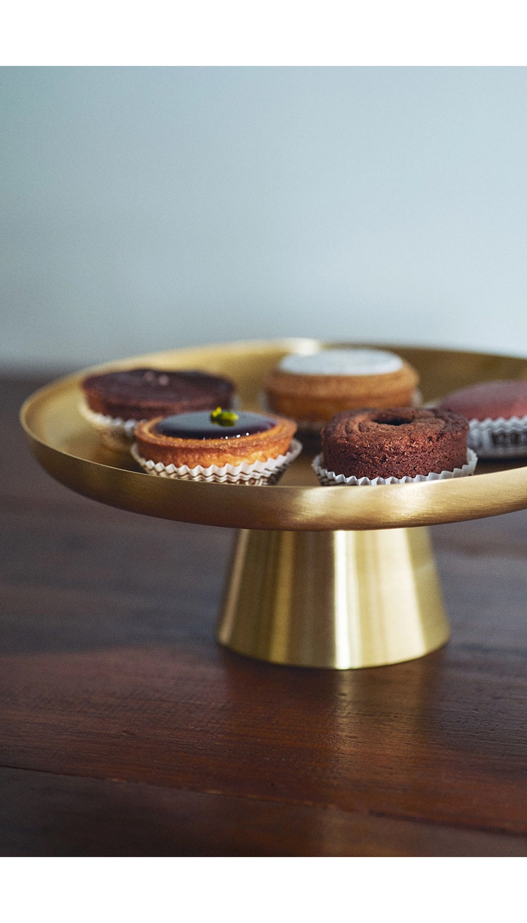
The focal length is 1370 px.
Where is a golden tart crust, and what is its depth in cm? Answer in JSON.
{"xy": [214, 447], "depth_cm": 53.8}
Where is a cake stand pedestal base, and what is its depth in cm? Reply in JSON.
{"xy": [333, 597], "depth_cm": 57.4}
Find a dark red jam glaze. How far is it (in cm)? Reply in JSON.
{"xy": [212, 428], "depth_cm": 54.8}
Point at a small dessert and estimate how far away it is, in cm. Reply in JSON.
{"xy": [217, 446], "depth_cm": 53.8}
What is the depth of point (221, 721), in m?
0.542
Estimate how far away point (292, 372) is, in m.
0.647
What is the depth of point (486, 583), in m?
0.672
